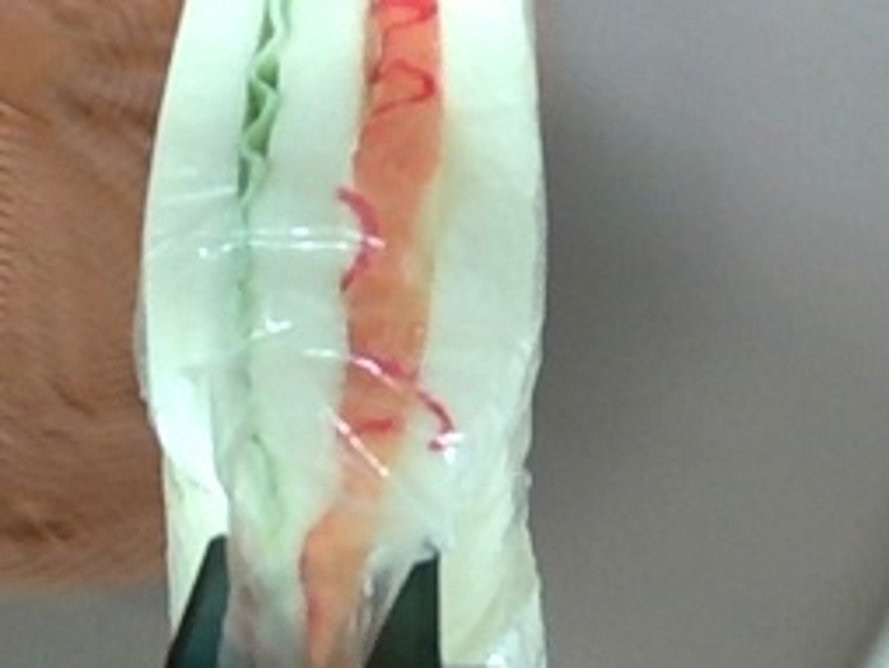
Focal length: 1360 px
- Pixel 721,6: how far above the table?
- Its height is 0.0 cm.
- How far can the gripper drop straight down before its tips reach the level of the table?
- The tips are 25.0 cm up.
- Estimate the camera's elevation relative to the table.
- The camera is at 39.9 cm.
